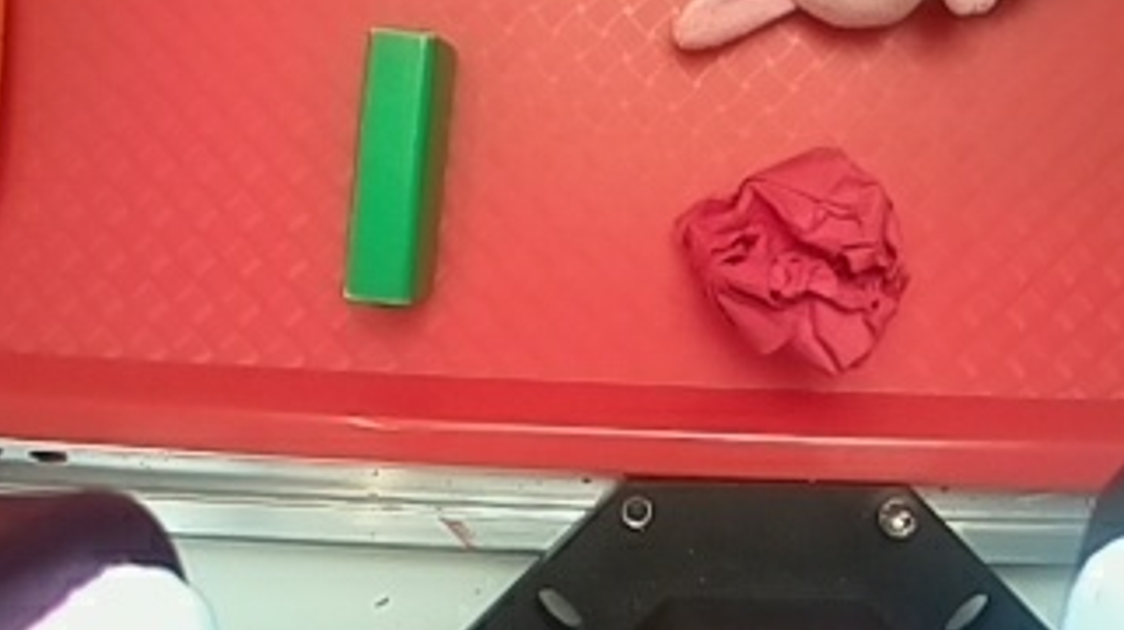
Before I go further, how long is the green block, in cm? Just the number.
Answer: 6.3
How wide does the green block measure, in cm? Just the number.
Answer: 2.0
